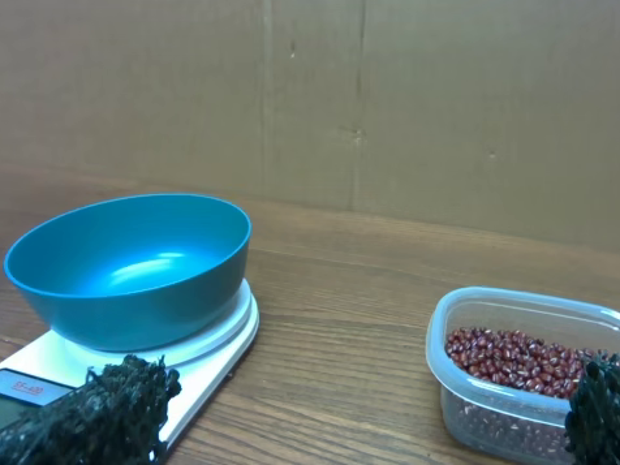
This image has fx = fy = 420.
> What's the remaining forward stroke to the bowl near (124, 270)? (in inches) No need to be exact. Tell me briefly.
10 inches in the pointing direction.
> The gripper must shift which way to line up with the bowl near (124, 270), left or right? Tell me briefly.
My answer: left.
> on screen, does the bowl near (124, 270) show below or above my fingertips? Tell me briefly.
The bowl near (124, 270) appears above the fingertips in the image.
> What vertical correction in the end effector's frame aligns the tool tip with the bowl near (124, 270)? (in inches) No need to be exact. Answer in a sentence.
It's 5 inches down.
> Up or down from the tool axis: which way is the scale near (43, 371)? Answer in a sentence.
It's down.
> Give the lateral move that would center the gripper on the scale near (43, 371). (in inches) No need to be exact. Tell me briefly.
Probably 9 inches to the left.
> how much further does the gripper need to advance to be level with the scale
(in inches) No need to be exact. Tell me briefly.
Approx. 6 inches.
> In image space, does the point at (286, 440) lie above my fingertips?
No.
